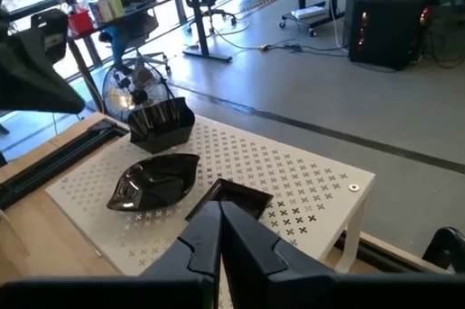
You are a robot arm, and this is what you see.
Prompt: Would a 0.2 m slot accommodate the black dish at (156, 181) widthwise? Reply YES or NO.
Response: YES

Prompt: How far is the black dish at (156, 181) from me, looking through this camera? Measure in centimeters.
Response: 31.3

